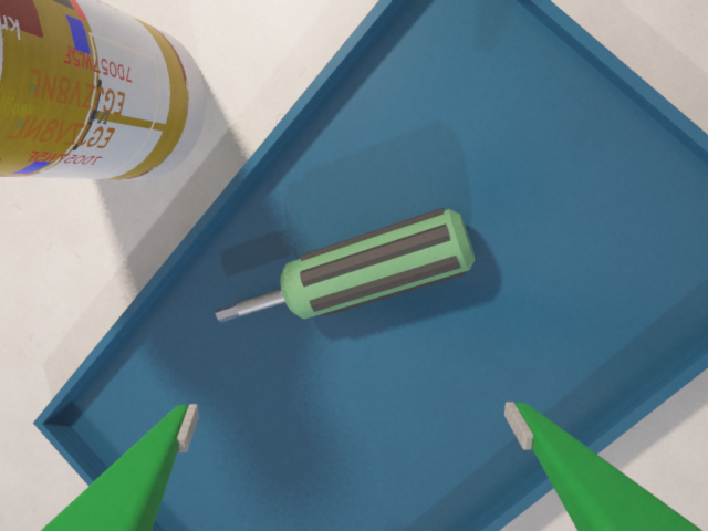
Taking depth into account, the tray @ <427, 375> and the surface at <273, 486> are 8.5cm apart.
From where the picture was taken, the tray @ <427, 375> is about 23.6cm away.
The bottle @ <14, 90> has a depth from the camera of 14.7cm.
